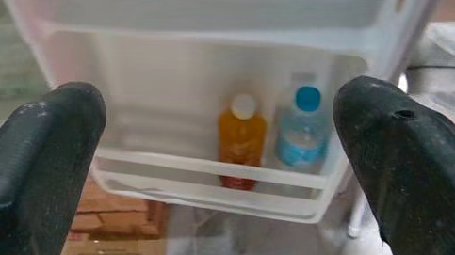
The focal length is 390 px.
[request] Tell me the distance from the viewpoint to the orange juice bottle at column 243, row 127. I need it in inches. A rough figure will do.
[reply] 20 in
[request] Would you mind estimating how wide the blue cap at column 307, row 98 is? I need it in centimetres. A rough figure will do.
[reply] 3 cm
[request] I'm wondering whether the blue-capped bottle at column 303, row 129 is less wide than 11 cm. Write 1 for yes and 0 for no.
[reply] 1
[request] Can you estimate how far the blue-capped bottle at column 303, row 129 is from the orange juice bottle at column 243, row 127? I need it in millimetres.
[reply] 77 mm
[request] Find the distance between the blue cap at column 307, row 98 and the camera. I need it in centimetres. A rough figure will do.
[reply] 47 cm
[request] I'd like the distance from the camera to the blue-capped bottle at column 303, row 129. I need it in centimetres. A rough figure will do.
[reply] 49 cm
